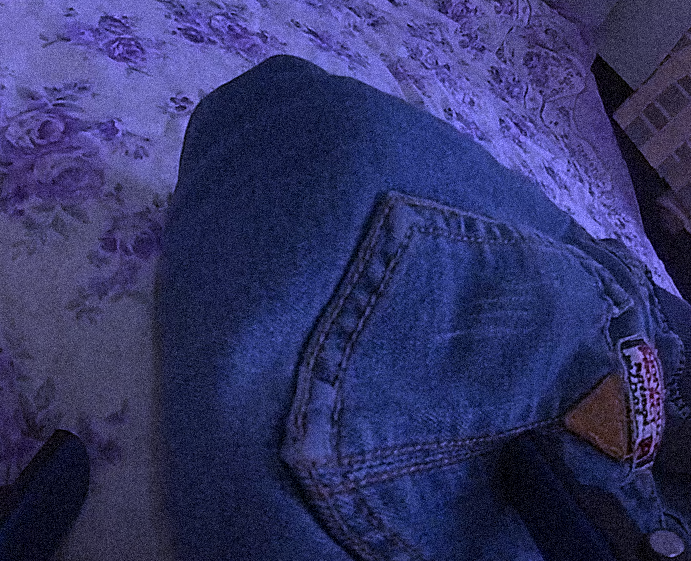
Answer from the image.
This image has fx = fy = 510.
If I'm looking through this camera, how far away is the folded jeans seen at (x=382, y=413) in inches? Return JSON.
{"result_in": 3.4}
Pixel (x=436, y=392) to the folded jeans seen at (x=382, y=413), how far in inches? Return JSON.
{"result_in": 0.6}
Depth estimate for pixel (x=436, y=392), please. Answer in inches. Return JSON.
{"result_in": 3.8}
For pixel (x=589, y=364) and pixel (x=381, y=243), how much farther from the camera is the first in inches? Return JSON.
{"result_in": 1.2}
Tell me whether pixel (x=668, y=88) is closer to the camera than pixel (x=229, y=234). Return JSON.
{"result": false}
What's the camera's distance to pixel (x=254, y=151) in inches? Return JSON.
{"result_in": 4.2}
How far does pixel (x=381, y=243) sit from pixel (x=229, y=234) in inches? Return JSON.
{"result_in": 1.2}
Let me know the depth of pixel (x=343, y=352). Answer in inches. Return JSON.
{"result_in": 3.5}
